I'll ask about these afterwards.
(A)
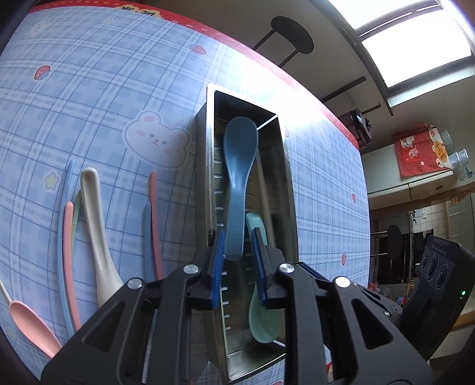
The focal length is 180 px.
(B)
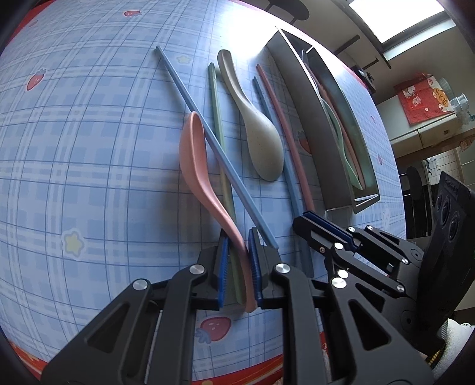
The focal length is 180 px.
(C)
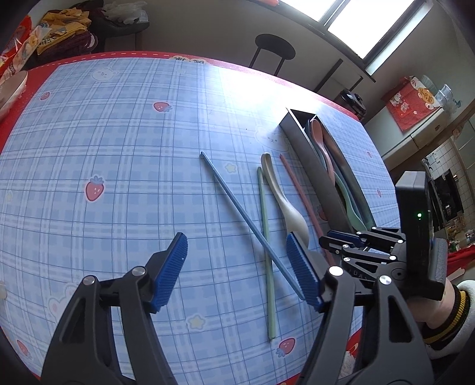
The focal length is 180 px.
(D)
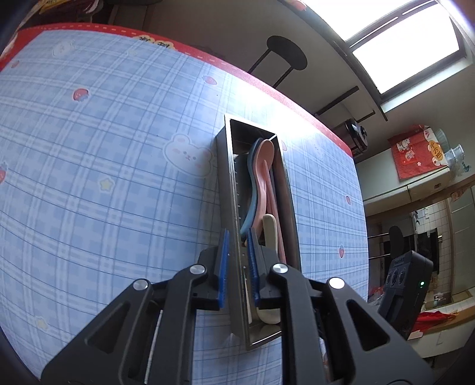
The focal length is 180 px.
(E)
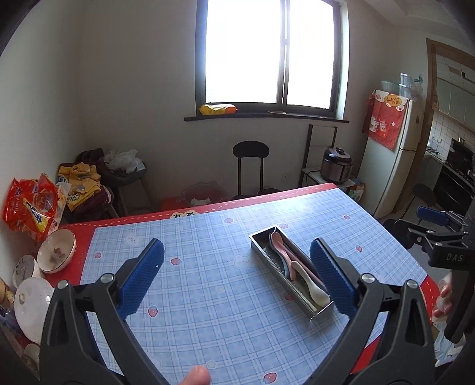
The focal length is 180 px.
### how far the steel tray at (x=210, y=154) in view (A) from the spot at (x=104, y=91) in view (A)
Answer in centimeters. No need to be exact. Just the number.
13

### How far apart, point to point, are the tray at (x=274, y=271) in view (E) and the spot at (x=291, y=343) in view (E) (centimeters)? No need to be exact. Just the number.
19

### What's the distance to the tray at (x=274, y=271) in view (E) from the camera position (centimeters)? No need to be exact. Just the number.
42

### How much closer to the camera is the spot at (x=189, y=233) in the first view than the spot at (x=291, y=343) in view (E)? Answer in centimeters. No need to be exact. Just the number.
11

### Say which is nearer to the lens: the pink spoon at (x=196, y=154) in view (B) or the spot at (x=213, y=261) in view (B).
spot at (x=213, y=261) in view (B)

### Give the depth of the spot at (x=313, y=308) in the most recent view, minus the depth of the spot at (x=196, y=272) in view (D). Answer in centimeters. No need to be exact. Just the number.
26

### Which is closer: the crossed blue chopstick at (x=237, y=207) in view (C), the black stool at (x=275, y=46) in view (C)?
crossed blue chopstick

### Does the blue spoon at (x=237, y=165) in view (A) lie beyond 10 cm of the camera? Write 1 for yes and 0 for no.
1

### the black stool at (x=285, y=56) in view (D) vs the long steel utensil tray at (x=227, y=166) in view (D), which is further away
black stool

